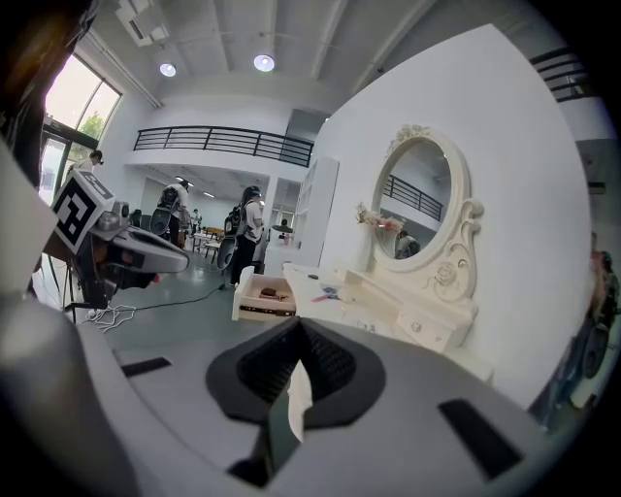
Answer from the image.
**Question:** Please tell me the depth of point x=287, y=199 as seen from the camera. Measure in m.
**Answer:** Looks like 4.376 metres.

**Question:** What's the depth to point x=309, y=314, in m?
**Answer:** Its depth is about 0.384 metres.

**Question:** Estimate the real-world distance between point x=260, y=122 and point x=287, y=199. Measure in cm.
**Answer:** Somewhere around 242.2 centimetres.

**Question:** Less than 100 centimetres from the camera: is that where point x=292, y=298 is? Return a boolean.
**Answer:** true

